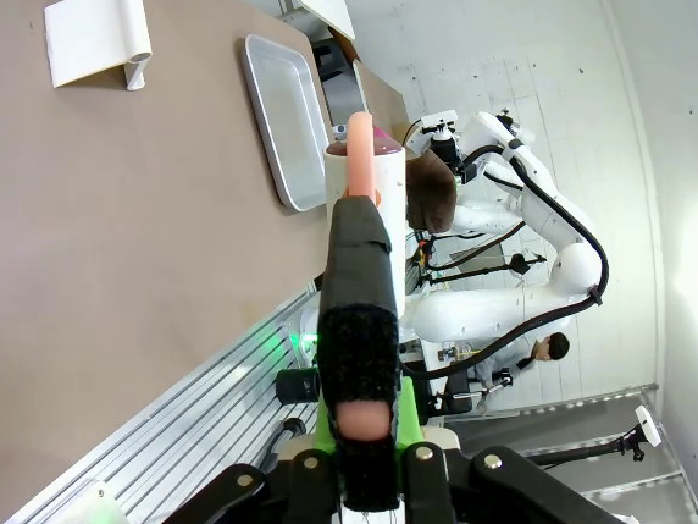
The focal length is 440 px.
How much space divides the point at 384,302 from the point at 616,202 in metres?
3.996

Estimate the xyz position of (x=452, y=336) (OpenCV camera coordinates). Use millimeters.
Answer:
(224, 160, 930)

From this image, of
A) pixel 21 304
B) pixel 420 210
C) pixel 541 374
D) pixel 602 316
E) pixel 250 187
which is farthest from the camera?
pixel 541 374

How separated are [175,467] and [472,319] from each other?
2.175 feet

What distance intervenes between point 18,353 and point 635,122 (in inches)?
160.24

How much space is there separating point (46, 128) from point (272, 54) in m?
0.623

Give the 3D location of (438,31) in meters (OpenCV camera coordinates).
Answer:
(0.745, -1.973, 3.362)

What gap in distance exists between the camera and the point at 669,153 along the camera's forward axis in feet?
8.712

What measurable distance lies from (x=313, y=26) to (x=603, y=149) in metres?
2.638

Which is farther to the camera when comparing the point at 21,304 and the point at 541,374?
the point at 541,374

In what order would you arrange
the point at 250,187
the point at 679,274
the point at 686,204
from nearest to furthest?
the point at 250,187
the point at 686,204
the point at 679,274

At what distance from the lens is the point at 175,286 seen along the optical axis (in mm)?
505

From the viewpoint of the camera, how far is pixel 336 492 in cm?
9.4

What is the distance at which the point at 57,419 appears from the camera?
0.313 meters

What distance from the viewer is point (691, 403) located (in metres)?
2.771

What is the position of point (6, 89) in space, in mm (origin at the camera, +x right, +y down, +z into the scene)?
(-321, -169, 304)

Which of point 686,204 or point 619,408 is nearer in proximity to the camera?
point 686,204

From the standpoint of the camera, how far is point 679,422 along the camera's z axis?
118.58 inches

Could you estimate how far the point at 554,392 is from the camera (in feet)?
13.188

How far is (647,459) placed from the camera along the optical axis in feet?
9.341

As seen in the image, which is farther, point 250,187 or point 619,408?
point 619,408

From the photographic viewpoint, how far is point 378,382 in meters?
0.095

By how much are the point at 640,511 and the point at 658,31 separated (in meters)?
3.463
